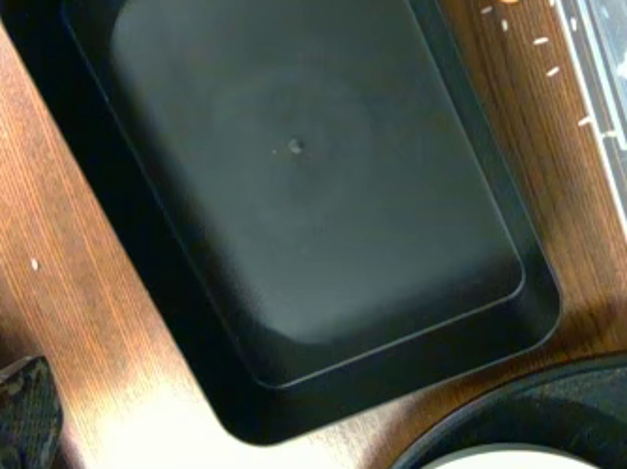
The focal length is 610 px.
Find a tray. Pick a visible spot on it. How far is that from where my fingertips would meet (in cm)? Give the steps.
Where the fingertips would meet: at (352, 387), depth: about 9.5 cm
Tray: at (226, 21), depth: about 31.4 cm
Ahead = object depth - fingertip depth = 31.4 - 9.5 = 21.9 cm
Right of the fingertips: about -6.7 cm
Down from the fingertips: about -11.1 cm
Distance = sqrt(ahead^2 + right^2 + down^2) = sqrt(21.9^2 + (-6.7)^2 + (-11.1)^2) = 25.5 cm
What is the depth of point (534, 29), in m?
0.308
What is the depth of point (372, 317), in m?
0.342
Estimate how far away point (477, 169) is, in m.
0.323
